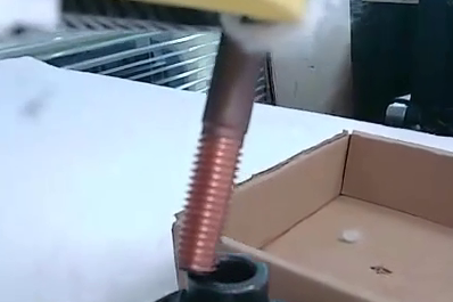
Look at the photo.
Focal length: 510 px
Moving the copper bolt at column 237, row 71 horizontally to reach the cardboard box at column 419, row 294: right or left?
=> right
Is the copper bolt farther from or closer to the camera than the cardboard box at column 419, row 294? State which.
=> closer
vertically in the picture, does the copper bolt go down or up to reach the cardboard box at column 419, row 294?
=> down
